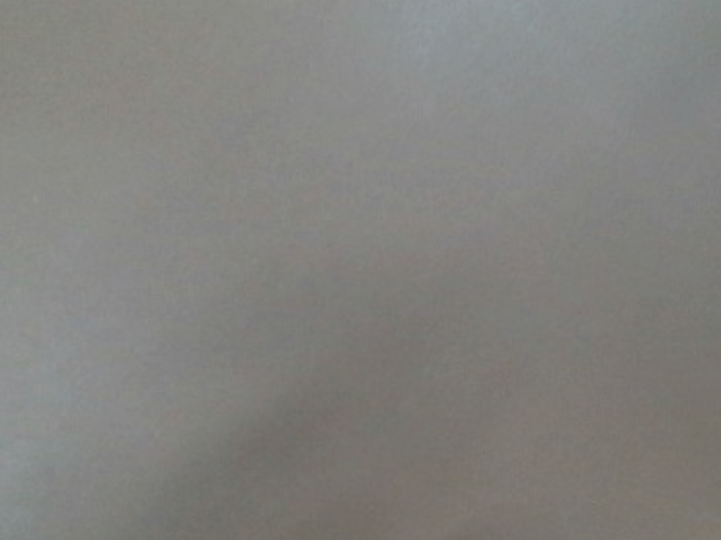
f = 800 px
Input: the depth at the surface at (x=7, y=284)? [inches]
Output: 18.8 in
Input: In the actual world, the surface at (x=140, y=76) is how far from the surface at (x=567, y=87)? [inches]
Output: 9.3 in
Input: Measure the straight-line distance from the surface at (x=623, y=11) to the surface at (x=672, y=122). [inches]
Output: 2.6 in
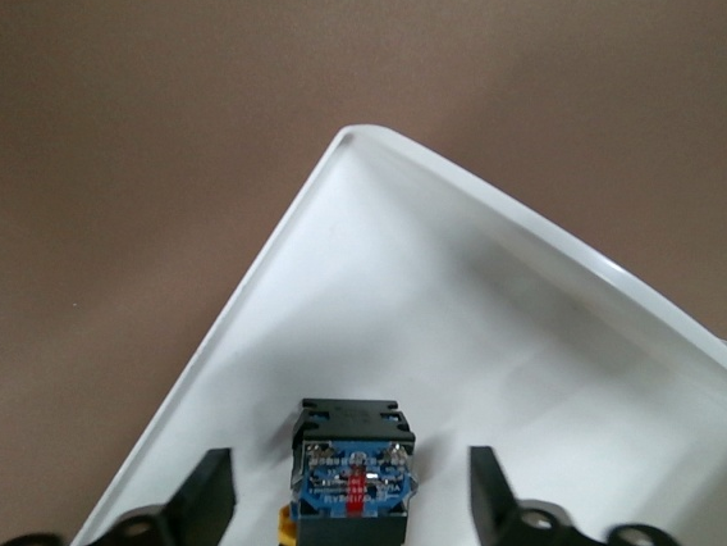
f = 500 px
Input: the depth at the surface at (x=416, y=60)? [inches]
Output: 11.4 in
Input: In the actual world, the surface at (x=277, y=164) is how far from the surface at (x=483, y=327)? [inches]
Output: 6.8 in
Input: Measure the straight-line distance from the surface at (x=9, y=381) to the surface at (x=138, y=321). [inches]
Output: 3.3 in
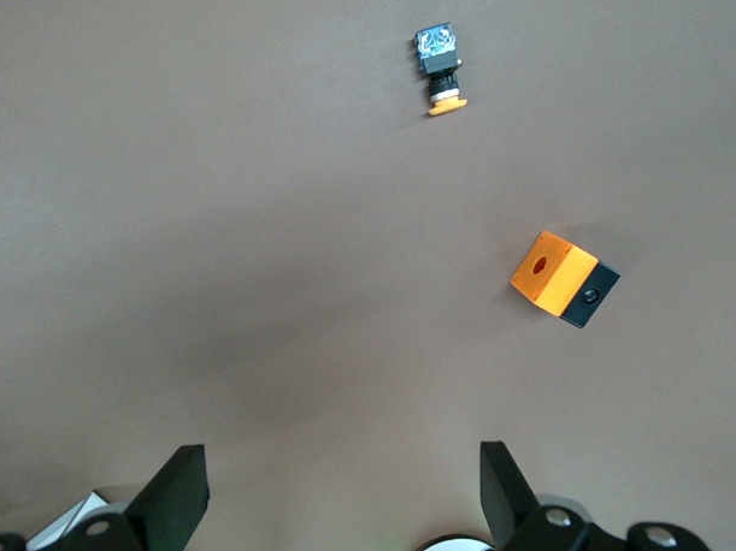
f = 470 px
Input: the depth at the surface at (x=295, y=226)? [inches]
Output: 20.1 in
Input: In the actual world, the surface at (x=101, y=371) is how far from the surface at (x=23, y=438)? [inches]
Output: 5.5 in
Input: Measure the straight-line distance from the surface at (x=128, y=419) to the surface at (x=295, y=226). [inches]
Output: 12.6 in
